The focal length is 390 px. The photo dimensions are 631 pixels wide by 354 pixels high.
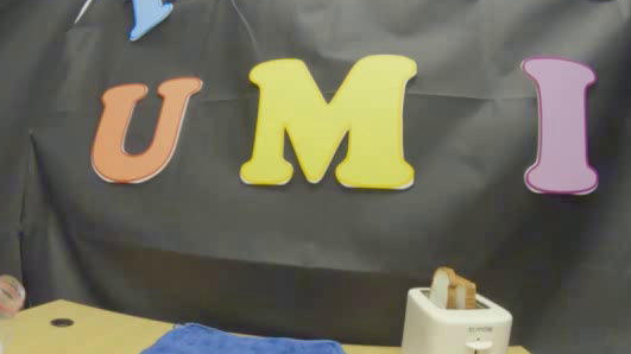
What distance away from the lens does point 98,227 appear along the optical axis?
3.068 ft

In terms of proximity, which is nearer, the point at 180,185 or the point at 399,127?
the point at 399,127

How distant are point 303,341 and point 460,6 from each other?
875 millimetres

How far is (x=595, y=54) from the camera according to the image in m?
0.604

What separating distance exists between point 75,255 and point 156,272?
347mm

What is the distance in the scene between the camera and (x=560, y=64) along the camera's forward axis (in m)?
0.633

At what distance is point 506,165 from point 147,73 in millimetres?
919

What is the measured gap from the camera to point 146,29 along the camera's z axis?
1023 millimetres

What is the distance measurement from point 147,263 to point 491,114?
0.846m

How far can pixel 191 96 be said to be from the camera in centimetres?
93.0

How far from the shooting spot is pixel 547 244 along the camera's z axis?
2.040 ft

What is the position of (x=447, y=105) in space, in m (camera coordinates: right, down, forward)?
(0.247, -0.166, 0.718)

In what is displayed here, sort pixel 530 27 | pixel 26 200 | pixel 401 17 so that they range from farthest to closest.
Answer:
pixel 26 200 > pixel 401 17 > pixel 530 27

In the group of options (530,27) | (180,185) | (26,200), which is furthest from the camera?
(26,200)

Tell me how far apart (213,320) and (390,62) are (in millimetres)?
748

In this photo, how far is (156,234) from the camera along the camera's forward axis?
0.880 meters

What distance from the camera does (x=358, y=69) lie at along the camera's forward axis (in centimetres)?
79.1

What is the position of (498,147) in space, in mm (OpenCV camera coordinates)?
(330, -74, 666)

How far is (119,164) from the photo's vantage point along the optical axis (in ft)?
3.117

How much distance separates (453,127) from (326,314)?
19.37 inches

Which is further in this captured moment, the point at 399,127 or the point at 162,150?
the point at 162,150

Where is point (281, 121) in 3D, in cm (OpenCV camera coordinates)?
(-7.3, -13.7, 83.2)

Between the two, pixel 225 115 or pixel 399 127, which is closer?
pixel 399 127
